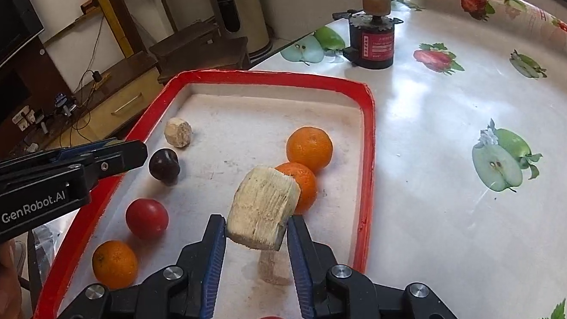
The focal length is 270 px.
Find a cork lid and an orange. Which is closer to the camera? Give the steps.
Cork lid: pixel (375, 2), depth ≈ 23.2 cm
Orange: pixel (306, 179), depth ≈ 16.8 cm
Compare the depths: 16.8 < 23.2
Closer to the camera: orange
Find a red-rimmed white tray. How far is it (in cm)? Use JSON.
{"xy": [243, 117], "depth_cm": 25.7}
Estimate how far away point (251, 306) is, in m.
0.15
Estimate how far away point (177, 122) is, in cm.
23.3
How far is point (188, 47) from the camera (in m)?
1.31
